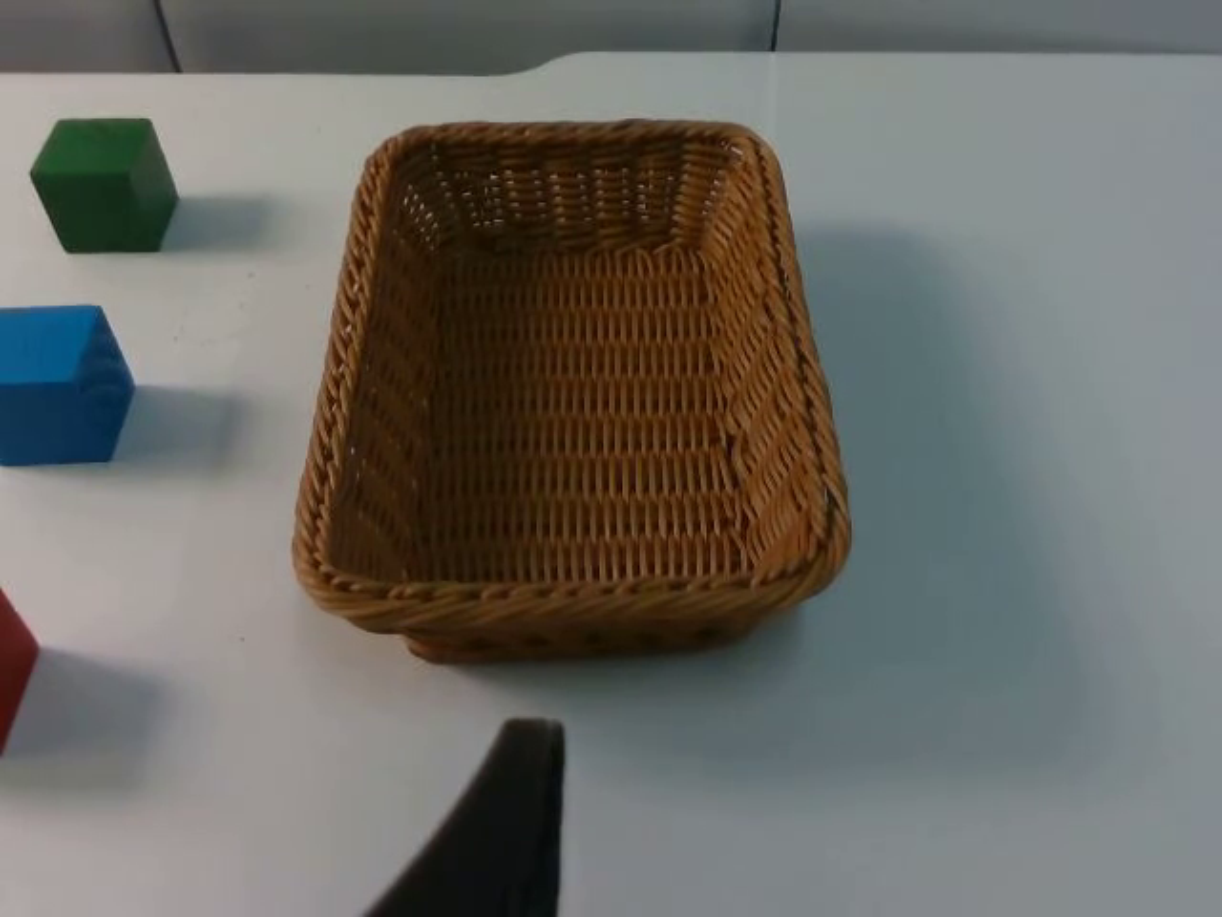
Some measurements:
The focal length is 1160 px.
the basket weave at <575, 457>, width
Around 0.198 m across.
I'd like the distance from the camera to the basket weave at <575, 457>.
0.515 m.
